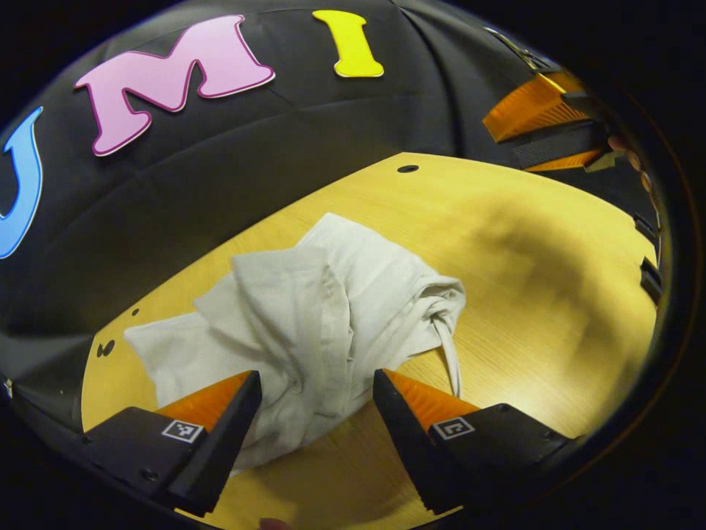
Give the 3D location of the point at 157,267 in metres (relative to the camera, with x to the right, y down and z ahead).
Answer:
(-0.330, 0.003, 0.301)

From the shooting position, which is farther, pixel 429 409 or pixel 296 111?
pixel 296 111

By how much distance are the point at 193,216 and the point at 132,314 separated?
25.6cm

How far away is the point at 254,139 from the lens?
292mm

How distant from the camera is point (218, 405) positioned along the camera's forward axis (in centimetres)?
7.4

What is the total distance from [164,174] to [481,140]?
75.9 cm

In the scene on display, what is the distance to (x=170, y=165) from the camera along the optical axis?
0.224m

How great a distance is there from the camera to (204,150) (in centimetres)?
24.8

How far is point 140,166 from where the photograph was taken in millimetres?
189

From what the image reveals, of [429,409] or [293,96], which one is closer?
[429,409]

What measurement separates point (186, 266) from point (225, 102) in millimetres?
329

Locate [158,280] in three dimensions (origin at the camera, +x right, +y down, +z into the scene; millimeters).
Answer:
(-344, 31, 315)

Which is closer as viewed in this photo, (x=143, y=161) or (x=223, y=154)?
(x=143, y=161)

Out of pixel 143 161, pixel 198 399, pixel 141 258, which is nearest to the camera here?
pixel 198 399

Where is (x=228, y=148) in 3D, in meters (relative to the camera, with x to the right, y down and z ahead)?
(-0.176, -0.201, 0.273)

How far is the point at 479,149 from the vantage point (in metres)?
0.546

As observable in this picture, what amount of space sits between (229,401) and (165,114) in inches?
13.81

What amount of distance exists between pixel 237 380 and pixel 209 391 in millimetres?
22

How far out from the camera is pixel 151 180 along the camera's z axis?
0.707 ft

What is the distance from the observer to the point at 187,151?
230 millimetres

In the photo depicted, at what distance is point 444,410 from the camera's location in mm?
77

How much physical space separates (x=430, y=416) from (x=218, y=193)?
396 millimetres

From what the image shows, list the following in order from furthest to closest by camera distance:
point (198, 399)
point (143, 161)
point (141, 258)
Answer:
point (141, 258)
point (143, 161)
point (198, 399)
